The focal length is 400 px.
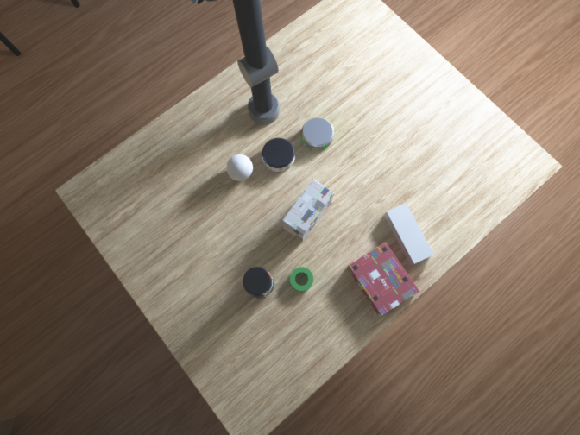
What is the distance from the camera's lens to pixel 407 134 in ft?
3.56

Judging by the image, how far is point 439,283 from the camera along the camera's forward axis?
5.489ft

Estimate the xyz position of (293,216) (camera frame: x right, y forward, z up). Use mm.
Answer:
(9, 951, 3)

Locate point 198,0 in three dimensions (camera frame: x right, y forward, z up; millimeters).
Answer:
(-222, 985, 528)

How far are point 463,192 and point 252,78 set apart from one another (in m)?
0.60

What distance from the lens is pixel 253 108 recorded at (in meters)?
1.07

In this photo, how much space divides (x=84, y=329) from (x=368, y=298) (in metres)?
1.25

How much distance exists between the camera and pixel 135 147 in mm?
1085

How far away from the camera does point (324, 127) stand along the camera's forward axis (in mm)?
1056

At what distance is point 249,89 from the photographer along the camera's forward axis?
1.13 meters

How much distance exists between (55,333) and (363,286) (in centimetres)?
135.2

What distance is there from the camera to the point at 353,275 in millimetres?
972

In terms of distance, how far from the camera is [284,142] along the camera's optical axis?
104.5 cm

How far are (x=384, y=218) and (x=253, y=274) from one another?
1.205 feet

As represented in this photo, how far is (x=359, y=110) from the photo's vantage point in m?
1.11

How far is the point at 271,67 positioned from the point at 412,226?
0.50 m

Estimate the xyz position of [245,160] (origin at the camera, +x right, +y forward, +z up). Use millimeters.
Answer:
(-111, 1006, 141)
